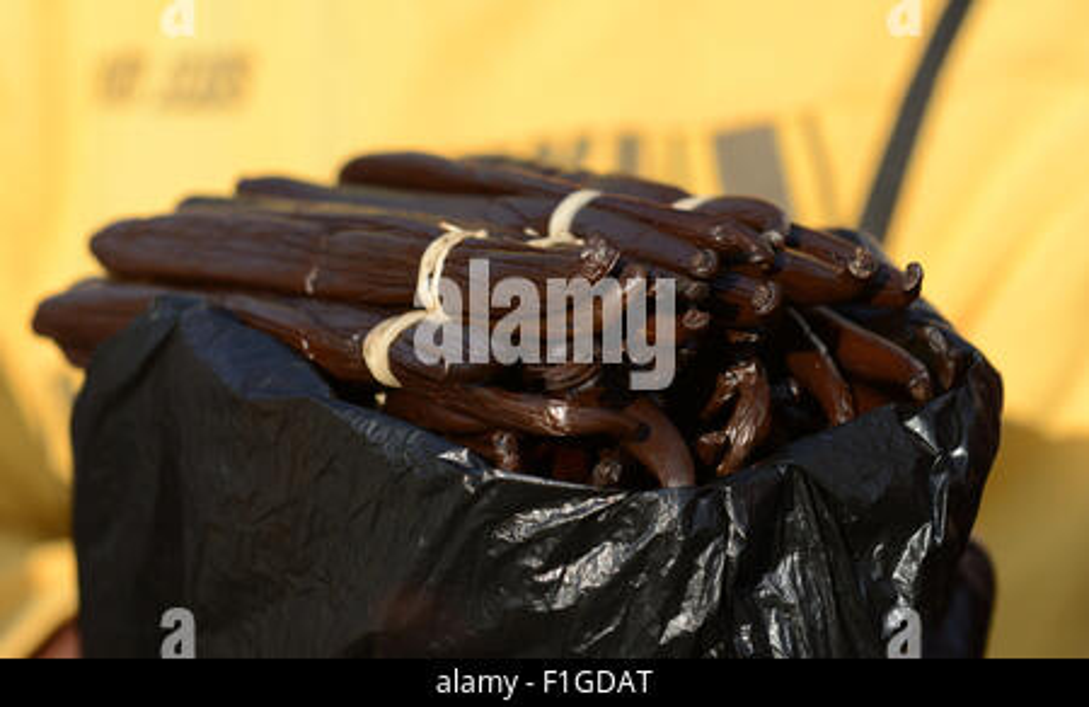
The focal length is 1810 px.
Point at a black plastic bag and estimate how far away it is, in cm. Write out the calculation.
Location: (482, 541)
Edge pixels: (76, 490), (961, 555)
Span in the image = sqrt((961 - 76)**2 + (555 - 490)**2) = 887 px
Actual span ~ 19.0 cm
Depth = focal length * actual span / span in the image = 1810 * 19.0 / 887 = 38.8 cm
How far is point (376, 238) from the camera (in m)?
0.421
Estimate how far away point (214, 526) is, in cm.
42.1
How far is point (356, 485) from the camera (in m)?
0.391
